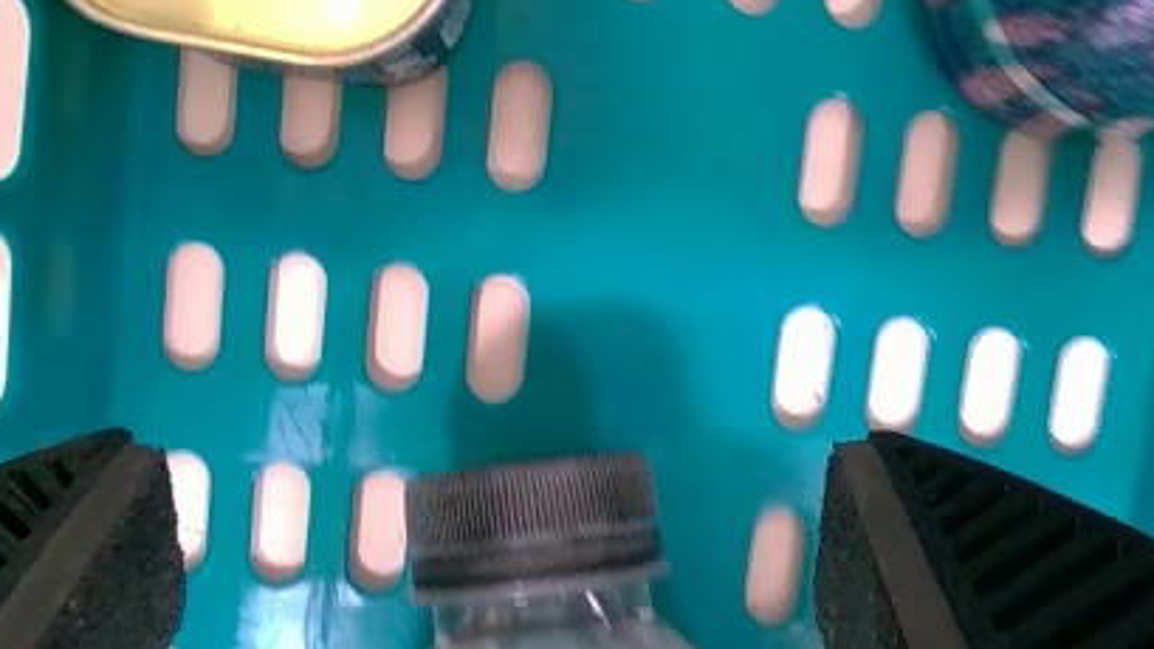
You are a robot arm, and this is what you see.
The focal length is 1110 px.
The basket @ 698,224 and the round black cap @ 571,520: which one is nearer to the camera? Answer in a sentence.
Between the basket @ 698,224 and the round black cap @ 571,520, the one more in the foreground is the round black cap.
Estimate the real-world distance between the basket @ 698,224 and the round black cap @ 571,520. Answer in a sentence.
The actual distance between the basket @ 698,224 and the round black cap @ 571,520 is close to 2.5 inches.
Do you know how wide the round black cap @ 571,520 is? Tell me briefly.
Measured across, the round black cap @ 571,520 comes to 0.7 inches.
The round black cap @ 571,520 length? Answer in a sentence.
From one end to the other, the round black cap @ 571,520 is roughly 1.4 inches.
